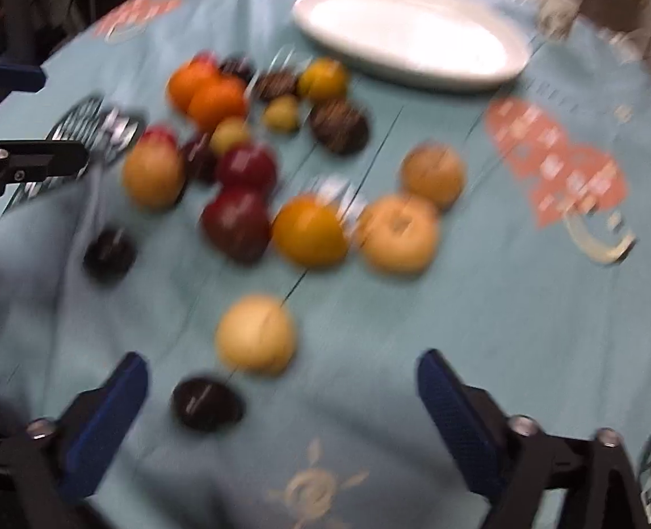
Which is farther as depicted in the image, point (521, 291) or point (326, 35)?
point (326, 35)

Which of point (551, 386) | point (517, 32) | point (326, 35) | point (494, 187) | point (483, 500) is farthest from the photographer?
point (517, 32)

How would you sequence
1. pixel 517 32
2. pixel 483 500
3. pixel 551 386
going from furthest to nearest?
pixel 517 32, pixel 551 386, pixel 483 500

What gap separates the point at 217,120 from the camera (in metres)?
0.22

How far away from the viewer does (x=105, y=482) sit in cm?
13.4

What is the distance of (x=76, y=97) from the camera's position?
27.8 cm

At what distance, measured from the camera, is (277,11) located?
33.9cm

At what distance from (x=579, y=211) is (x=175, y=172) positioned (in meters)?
0.29

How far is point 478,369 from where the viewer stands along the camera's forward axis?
0.17 meters

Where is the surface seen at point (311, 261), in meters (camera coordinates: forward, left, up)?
(0.176, 0.007, 0.002)

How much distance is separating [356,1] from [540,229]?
33.7cm

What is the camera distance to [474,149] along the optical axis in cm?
23.7

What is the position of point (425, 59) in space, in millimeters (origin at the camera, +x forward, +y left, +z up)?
(284, -102, 193)

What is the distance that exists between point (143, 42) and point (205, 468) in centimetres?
44.2

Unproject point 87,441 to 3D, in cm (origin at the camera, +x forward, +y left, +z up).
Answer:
(6.0, 5.5, -4.3)

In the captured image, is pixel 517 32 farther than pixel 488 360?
Yes

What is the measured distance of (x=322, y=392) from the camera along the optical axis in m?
0.17

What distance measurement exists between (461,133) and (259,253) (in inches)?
7.14

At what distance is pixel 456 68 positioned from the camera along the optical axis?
279 millimetres

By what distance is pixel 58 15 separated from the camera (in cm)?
146.0

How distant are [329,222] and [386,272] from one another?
47mm

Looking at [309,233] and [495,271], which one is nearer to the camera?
[309,233]

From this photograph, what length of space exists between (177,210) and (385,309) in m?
0.14
